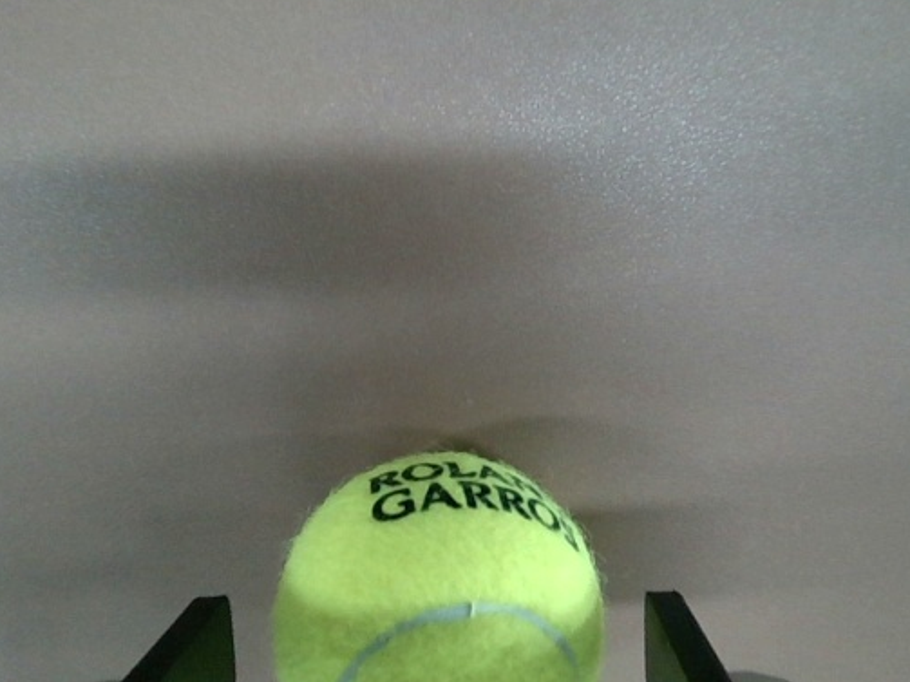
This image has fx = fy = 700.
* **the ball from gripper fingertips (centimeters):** 4
